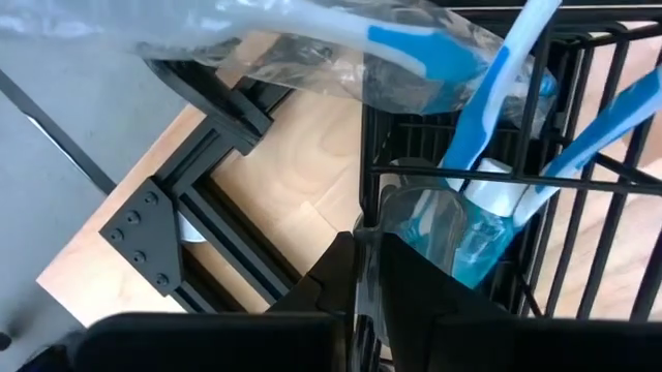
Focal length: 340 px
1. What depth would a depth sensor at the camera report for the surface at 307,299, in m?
~0.063 metres
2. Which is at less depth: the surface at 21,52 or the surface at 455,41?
the surface at 455,41
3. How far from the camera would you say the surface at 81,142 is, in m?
~1.221 metres
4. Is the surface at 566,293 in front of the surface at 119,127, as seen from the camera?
yes
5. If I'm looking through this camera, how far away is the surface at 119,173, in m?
~1.232 metres
